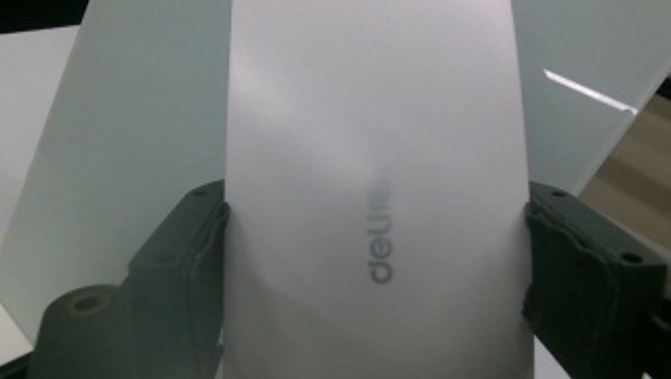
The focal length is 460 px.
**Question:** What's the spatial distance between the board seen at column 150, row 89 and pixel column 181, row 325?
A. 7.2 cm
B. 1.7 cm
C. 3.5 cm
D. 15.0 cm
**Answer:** D. 15.0 cm

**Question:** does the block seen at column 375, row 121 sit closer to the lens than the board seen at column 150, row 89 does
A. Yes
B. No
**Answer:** A. Yes

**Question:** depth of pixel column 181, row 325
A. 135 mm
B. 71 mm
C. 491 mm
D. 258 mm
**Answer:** B. 71 mm

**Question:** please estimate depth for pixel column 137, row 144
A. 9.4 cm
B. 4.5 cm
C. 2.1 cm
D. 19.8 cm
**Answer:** D. 19.8 cm

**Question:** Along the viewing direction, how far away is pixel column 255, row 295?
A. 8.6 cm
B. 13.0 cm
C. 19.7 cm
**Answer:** A. 8.6 cm

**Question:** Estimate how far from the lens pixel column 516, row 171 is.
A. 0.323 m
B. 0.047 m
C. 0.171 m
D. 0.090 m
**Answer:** D. 0.090 m

